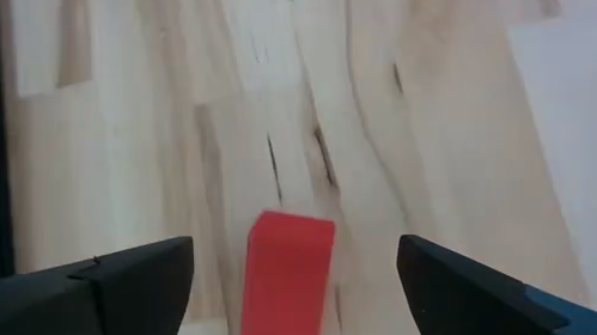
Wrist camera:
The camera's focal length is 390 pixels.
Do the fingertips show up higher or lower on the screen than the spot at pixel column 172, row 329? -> higher
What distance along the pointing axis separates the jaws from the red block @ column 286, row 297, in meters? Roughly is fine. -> 0.02 meters
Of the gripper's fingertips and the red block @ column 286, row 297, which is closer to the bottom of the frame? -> the red block @ column 286, row 297
